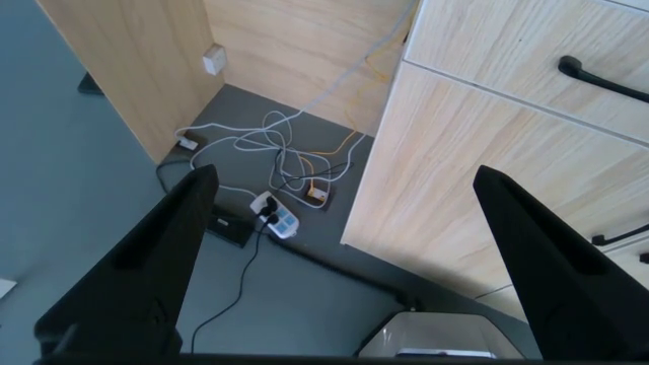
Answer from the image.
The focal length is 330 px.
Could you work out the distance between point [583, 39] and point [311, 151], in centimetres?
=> 88.5
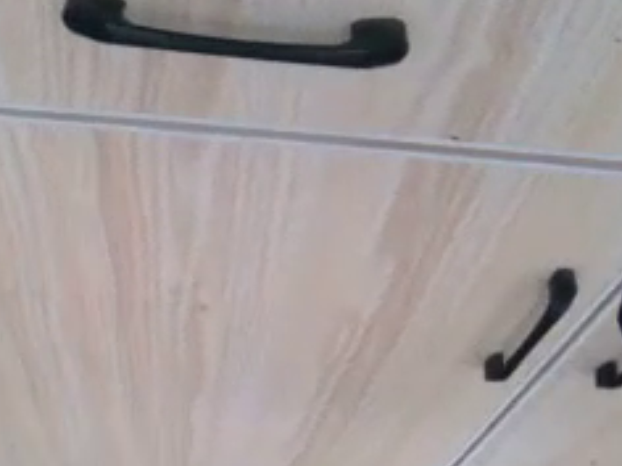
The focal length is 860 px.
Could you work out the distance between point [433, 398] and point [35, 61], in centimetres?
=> 37.3
